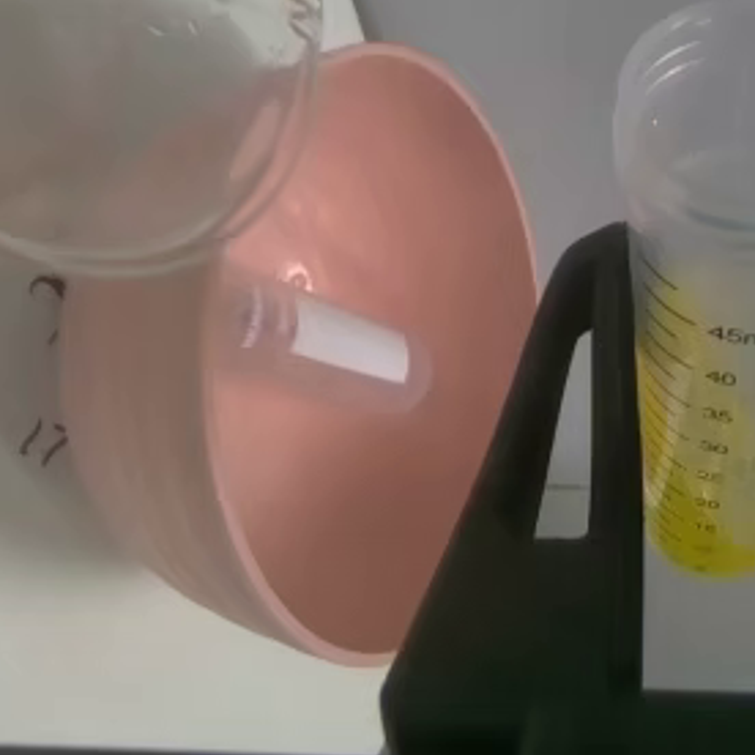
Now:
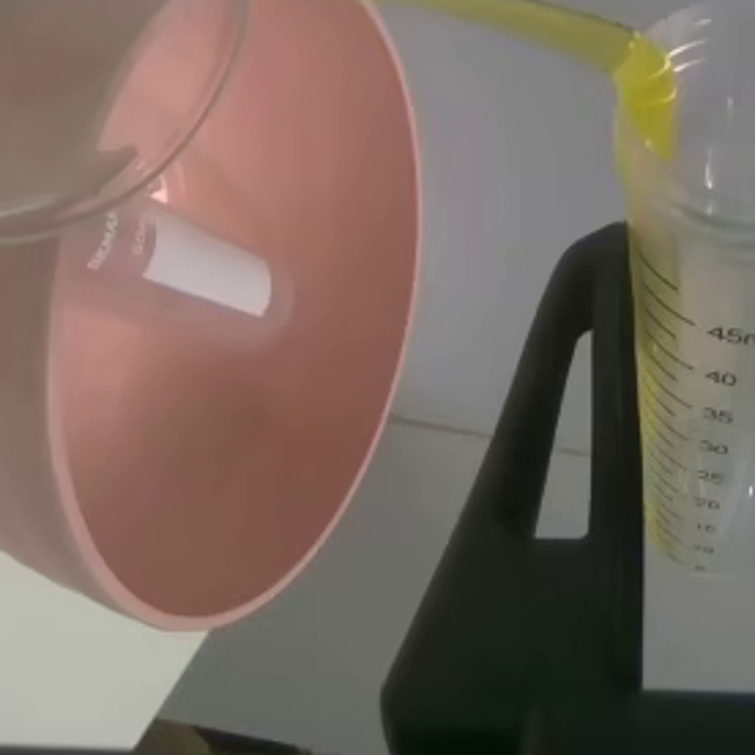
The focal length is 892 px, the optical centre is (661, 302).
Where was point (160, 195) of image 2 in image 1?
[304, 285]
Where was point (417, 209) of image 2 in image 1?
[527, 265]
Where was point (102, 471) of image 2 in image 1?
[283, 537]
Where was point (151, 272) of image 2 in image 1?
[298, 346]
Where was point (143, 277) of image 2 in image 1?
[292, 352]
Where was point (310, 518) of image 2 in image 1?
hidden
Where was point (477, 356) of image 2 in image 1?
hidden
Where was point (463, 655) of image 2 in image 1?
on the gripper
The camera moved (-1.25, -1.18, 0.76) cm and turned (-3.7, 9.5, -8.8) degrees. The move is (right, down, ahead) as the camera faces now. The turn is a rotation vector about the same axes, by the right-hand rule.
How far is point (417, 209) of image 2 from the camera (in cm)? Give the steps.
Match in image 1: (527, 265)
Lens distortion: small
Corrected for the turn = (527, 265) rotated by (3.7, -9.5, 8.8) degrees = (382, 172)
Disparity in y = 172 - 209 = -37 px
Pixels from centre = 172 - 302 = -130 px
Depth = (focal length * move down - pixels from centre * move ahead) / disparity = (892 * (-1.18) - (-130) * 0.76) / (-37) = (-1052.56 - (-98.8)) / (-37) = -953.76 / (-37) = 25.8 cm
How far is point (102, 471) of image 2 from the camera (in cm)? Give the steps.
Match in image 1: (283, 537)
Lens distortion: small
Corrected for the turn = (283, 537) rotated by (3.7, -9.5, 8.8) degrees = (70, 418)
Disparity in y = 418 - 471 = -53 px
Pixels from centre = 418 - 302 = 116 px
Depth = (focal length * move down - pixels from centre * move ahead) / disparity = (892 * (-1.18) - 116 * 0.76) / (-53) = (-1052.56 - 88.16) / (-53) = -1140.72 / (-53) = 21.5 cm
